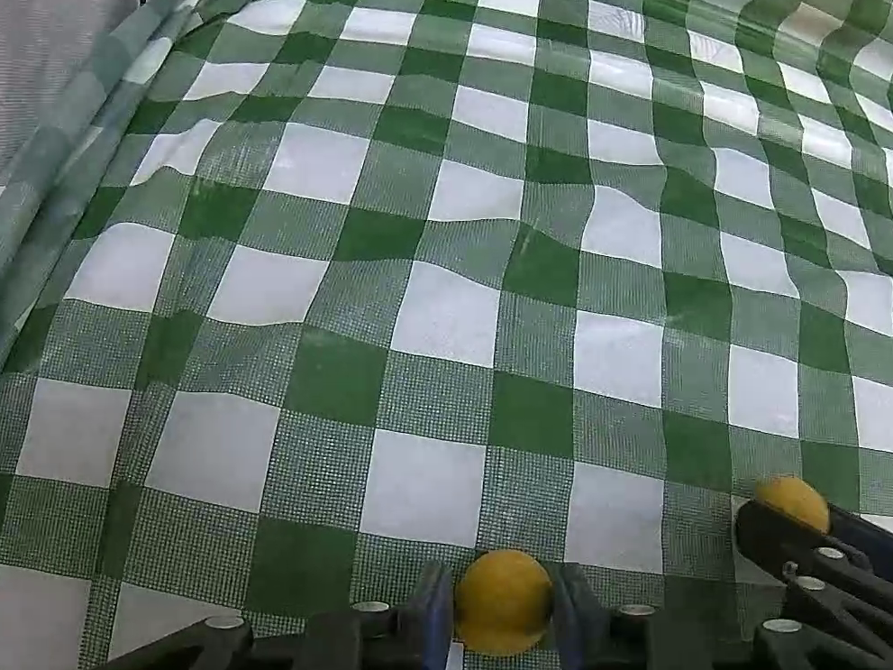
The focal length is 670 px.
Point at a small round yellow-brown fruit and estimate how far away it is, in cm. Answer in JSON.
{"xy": [502, 597], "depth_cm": 15.0}
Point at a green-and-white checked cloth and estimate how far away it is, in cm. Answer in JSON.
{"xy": [561, 178], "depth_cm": 26.0}
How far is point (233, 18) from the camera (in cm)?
26.8
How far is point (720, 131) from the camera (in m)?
0.304
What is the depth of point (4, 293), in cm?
17.1
